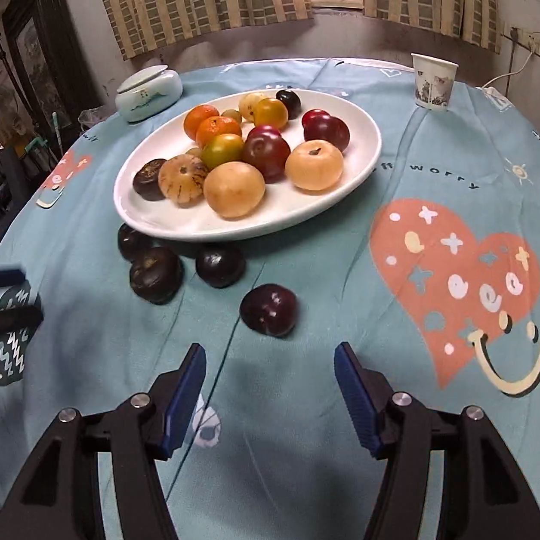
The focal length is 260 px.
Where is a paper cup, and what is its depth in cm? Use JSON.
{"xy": [438, 96], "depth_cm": 24.8}
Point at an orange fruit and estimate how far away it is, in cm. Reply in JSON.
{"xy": [199, 113], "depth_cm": 23.7}
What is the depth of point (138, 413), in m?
0.067
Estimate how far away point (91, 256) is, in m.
0.217
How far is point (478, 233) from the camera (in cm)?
15.9
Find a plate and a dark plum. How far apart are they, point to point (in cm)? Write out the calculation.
Plate: pixel (197, 220), depth ≈ 20.1 cm
Dark plum: pixel (269, 309), depth ≈ 13.7 cm
Gap across the image ≈ 8.6 cm
Depth gap = 20.1 − 13.7 = 6.4 cm
Total distance = √(gap across the image² + depth gap²) = √(8.6² + 6.4²) = 10.7 cm
